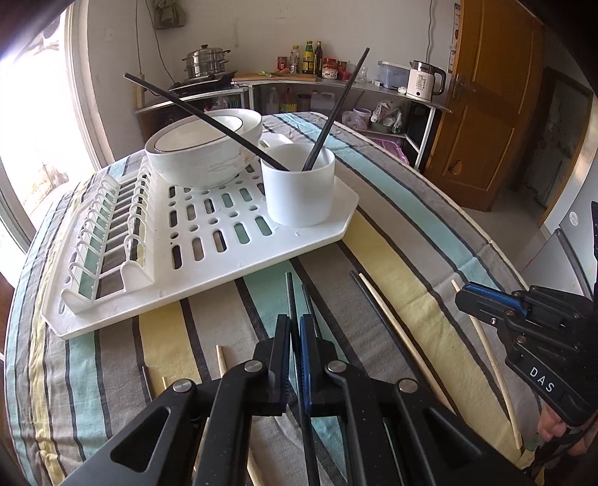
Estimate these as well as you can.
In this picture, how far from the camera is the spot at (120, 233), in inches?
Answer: 8.7 in
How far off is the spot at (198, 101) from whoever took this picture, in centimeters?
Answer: 106.1 cm
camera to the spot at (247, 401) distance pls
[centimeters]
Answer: 6.4 cm
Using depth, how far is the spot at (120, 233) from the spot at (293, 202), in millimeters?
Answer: 217 mm
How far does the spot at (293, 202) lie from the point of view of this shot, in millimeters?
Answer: 197 mm
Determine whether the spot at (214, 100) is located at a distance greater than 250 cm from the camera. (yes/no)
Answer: no
